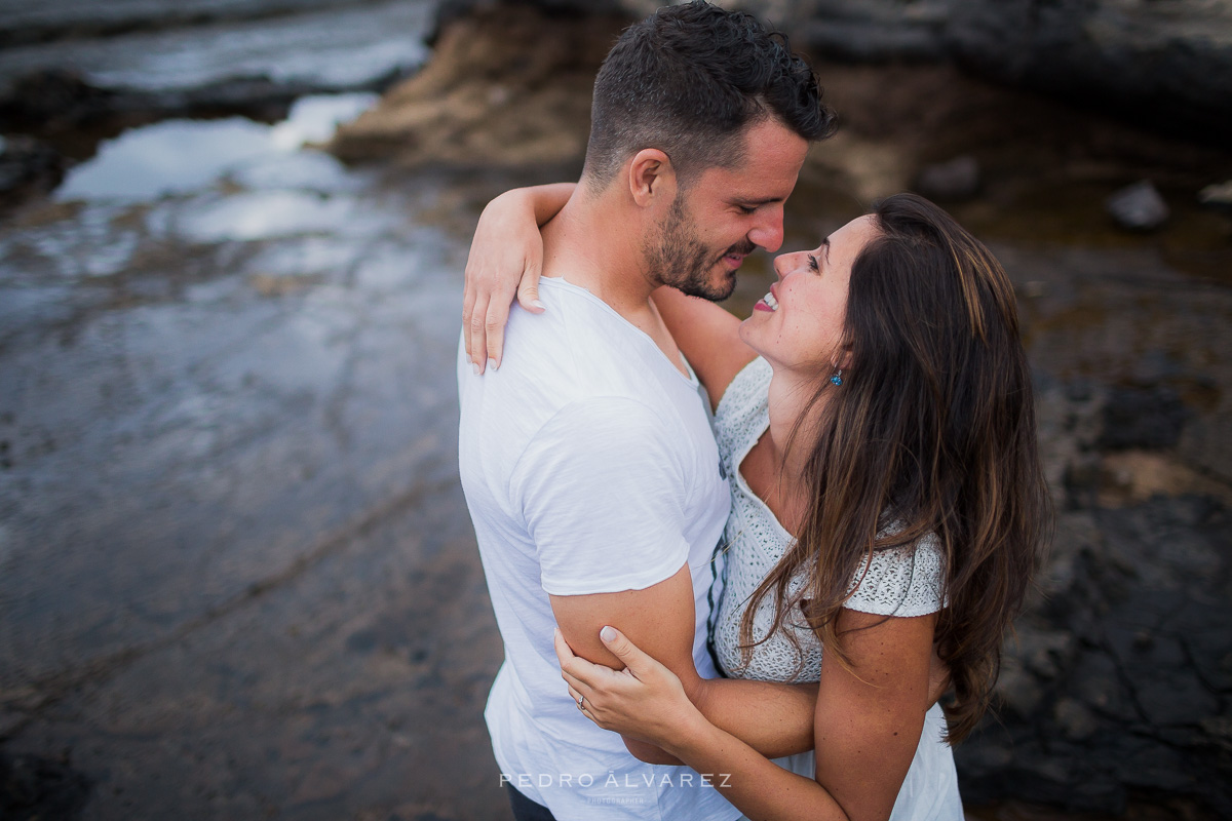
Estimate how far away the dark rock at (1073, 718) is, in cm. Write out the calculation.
Opposite edges: (1057, 702), (1090, 735)
True size ≈ 15.6 cm
Size in the image = √((1090 - 1057)² + (735 - 702)²) = 47 px
Focal length ≈ 770 px
Depth = focal length · true size / size in the image = 770 · 15.6 / 47 = 255.6 cm
